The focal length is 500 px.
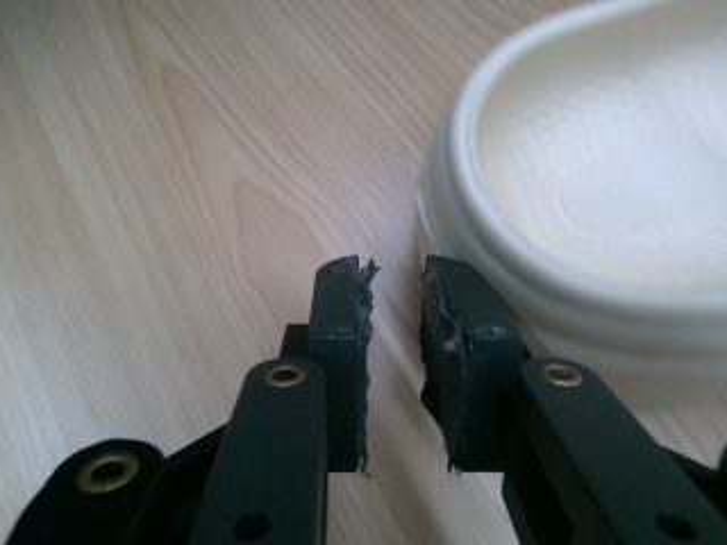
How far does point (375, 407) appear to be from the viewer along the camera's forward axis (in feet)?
0.408

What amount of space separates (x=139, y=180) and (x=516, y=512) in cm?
14.0

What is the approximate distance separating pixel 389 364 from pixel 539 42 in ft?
0.368

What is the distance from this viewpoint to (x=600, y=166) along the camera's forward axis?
0.145m

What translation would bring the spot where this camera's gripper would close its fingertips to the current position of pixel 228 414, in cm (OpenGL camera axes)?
(-4.1, -3.0, -1.2)

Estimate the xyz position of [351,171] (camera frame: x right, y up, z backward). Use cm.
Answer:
(-0.4, 3.1, -15.4)

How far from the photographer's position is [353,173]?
0.503 ft

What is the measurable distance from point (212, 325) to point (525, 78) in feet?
0.395

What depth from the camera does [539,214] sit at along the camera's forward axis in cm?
13.6

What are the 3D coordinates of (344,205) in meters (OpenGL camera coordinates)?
(-0.006, 0.020, -0.149)

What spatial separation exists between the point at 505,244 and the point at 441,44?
100mm

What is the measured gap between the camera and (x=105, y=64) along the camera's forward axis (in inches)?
6.90

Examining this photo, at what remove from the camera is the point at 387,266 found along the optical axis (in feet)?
0.459

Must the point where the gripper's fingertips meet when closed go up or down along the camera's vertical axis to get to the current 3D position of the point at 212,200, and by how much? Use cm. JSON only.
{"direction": "up", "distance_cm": 2.8}

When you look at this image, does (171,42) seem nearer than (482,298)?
No

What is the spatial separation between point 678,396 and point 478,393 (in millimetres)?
54

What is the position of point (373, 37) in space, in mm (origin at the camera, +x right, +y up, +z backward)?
(4, 85, -177)

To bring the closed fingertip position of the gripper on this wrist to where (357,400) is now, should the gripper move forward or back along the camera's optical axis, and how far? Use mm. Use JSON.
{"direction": "back", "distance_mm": 34}

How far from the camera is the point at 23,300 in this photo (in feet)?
0.455

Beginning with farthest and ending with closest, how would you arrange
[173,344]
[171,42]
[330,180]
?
[171,42], [330,180], [173,344]

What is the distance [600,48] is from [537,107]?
0.032m

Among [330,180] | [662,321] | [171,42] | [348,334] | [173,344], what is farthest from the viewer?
[171,42]

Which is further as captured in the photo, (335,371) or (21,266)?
(21,266)

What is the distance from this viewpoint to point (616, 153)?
14.8cm

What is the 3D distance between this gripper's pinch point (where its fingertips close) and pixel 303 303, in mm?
33

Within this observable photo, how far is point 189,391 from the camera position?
127 mm

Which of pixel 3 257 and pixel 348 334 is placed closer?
pixel 348 334
